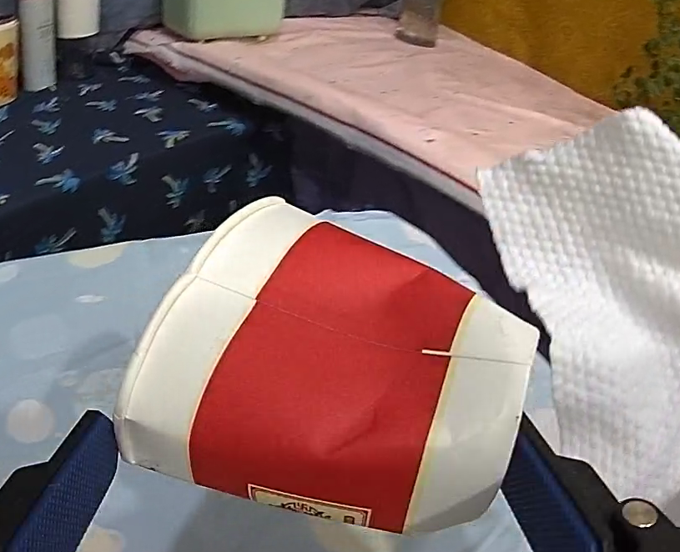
<question>Give the pixel coordinates of the crushed red-and-white paper cup.</question>
<answer>column 329, row 377</answer>
<question>Could you tell me how far apart the point at column 375, row 355 and the dark blue patterned table @ column 62, row 176 really are? Tell me briefly.</question>
<answer>About 533 millimeters apart.</answer>
<question>Which of the point at column 421, row 459 and the point at column 469, row 74 is at the greater distance from the camera? Answer in a sentence.</question>
<answer>The point at column 469, row 74 is more distant.</answer>
